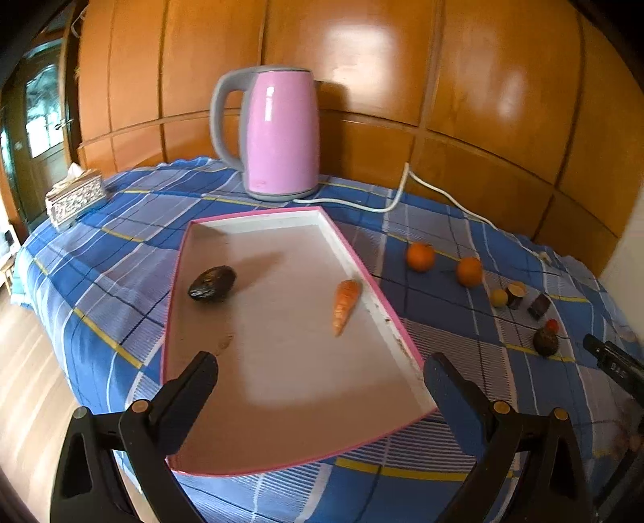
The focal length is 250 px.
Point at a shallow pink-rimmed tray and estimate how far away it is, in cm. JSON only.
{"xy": [298, 394], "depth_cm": 17.2}
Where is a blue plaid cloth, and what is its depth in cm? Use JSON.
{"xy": [412, 464], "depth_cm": 13.5}
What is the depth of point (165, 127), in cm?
56.7
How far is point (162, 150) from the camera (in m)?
0.625
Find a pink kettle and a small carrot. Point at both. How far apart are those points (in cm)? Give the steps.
Pink kettle: at (278, 164), depth ≈ 37.3 cm
Small carrot: at (347, 293), depth ≈ 23.3 cm
Offset in the image plane ≈ 22.4 cm
Depth offset = 37.3 − 23.3 = 14.0 cm
Distance = √(offset in the image plane² + depth offset²) = √(22.4² + 14.0²) = 26.4 cm
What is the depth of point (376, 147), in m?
0.487
